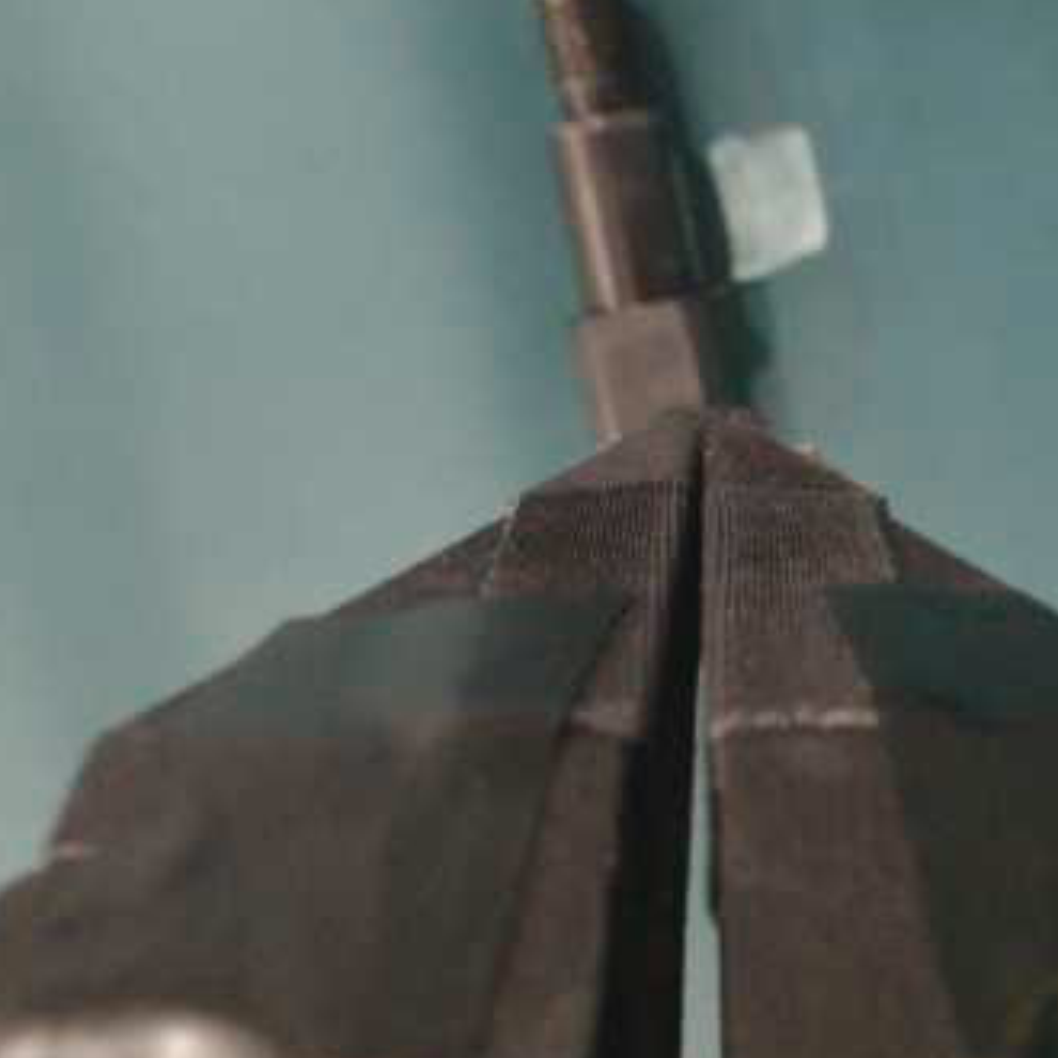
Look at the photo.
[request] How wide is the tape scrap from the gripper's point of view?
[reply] 1.2 cm
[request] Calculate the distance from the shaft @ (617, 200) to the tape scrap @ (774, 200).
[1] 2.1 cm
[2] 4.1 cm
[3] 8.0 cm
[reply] 1
